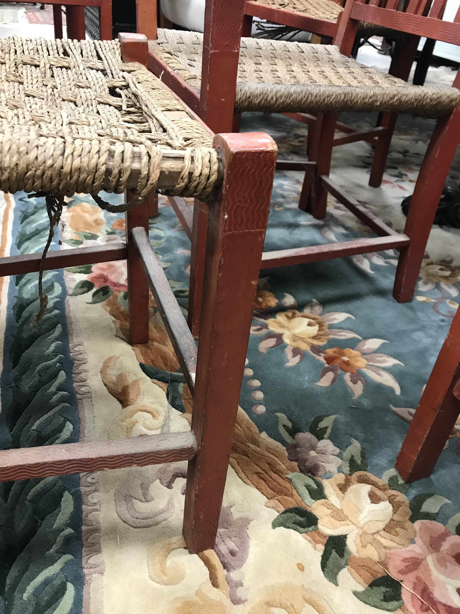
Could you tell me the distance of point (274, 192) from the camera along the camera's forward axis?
5.25 ft

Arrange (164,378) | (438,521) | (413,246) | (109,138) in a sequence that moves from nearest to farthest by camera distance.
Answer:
(109,138) < (438,521) < (164,378) < (413,246)

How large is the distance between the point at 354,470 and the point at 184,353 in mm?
330

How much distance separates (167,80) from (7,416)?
59 centimetres

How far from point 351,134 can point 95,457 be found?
1301 millimetres

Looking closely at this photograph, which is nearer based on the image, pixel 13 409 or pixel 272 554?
pixel 272 554

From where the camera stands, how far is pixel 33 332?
94cm

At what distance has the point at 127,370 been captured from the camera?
2.91 feet

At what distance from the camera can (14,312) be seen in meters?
0.97

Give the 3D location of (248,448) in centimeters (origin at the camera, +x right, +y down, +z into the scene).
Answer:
(3, 21, 78)

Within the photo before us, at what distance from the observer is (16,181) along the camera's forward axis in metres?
0.38

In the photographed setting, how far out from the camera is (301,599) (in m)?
0.59

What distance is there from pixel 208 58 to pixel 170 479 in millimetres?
587

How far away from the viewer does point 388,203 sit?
1.59 m

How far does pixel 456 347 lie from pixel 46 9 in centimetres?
432

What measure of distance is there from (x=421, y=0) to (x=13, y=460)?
3.46 feet

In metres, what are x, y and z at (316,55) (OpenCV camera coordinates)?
(0.18, -0.53, 1.07)

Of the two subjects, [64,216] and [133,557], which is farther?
[64,216]

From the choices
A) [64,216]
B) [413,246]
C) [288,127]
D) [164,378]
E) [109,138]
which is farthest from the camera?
[288,127]

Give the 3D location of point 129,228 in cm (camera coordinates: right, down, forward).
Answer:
(-16, -13, 84)

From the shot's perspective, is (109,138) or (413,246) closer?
(109,138)

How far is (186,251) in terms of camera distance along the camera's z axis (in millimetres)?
1235

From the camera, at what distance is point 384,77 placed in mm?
982
